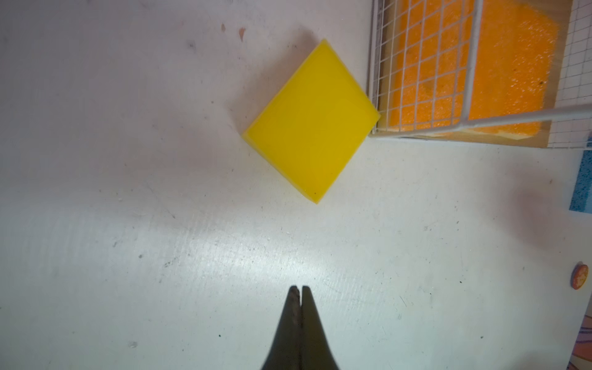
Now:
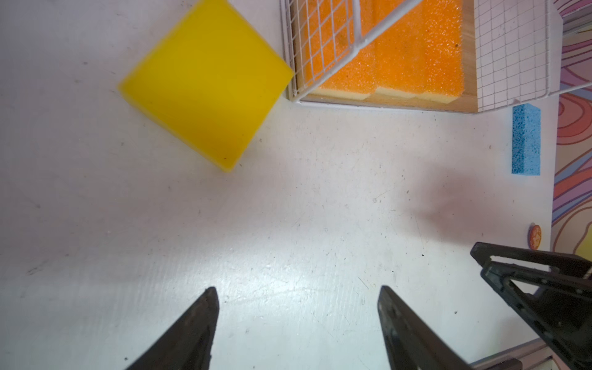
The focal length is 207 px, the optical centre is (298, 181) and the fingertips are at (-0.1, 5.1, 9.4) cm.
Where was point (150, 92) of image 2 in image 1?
[267, 137]
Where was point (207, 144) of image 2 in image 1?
[303, 181]
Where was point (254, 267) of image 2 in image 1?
[316, 278]
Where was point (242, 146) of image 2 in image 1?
[329, 183]
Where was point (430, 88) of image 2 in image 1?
[504, 129]
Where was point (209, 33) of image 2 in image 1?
[315, 82]
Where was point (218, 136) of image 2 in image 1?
[312, 175]
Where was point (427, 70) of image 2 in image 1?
[505, 110]
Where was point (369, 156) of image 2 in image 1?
[427, 187]
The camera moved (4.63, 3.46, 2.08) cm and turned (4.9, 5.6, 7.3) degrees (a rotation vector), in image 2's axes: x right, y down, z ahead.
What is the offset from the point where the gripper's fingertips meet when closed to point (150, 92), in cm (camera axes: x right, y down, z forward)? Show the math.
In image 1: (267, 137)
Lens distortion: small
Without the rotation = (267, 137) rotated by (-4.9, -5.6, -7.3) degrees = (242, 160)
Disparity in x = 242 - 150 = 92 px
Pixels from centre = 242 - 298 = -56 px
Depth = (focal length × move right - pixels from centre × move ahead) / disparity = (207 × 4.63 - (-56) × 2.08) / 92 = (958.41 - (-116.48)) / 92 = 1074.89 / 92 = 11.7 cm
Right of the camera ≈ -8.4 cm
Down from the camera ≈ -4.7 cm
Offset = (right, down, depth) - fingertips = (-8.4, -4.7, 11.7) - (-0.1, 5.1, 9.4) = (-8.3, -9.8, 2.3) cm
Is that point where the fingertips would close? no
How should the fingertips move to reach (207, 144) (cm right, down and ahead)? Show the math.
In image 1: (303, 181)
Lens distortion: small
Without the rotation = (303, 181) rotated by (-4.9, -5.6, -7.3) degrees = (284, 199)
Disparity in x = 284 - 207 = 77 px
Pixels from centre = 284 - 298 = -14 px
Depth = (focal length × move right - pixels from centre × move ahead) / disparity = (207 × 4.63 - (-14) × 2.08) / 77 = (958.41 - (-29.12)) / 77 = 987.53 / 77 = 12.8 cm
Right of the camera = (x - centre x) × depth / focal length = (207 - 298) × 12.8 / 207 = -5.6 cm
Down from the camera = (y - centre y) × depth / focal length = (144 - 181) × 12.8 / 207 = -2.3 cm
Offset = (right, down, depth) - fingertips = (-5.6, -2.3, 12.8) - (-0.1, 5.1, 9.4) = (-5.5, -7.4, 3.4) cm
Is that point where the fingertips would close? no
